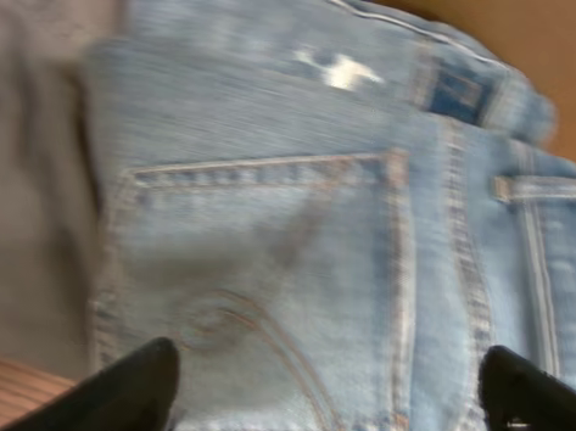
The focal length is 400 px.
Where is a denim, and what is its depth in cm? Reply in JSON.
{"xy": [353, 236], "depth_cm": 17.6}
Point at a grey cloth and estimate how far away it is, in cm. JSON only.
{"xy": [18, 213], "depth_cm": 17.4}
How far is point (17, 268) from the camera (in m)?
0.175
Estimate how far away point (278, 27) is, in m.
0.173
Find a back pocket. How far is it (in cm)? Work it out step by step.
Location: (259, 272)
Edges: (97, 295), (413, 292)
Size in the image = √((413 − 97)² + (295 − 292)²) = 316 px
True size ≈ 12.9 cm
Distance = focal length × true size ÷ size in the image = 400 × 12.9 ÷ 316 = 16.3 cm
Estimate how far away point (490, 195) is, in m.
0.200
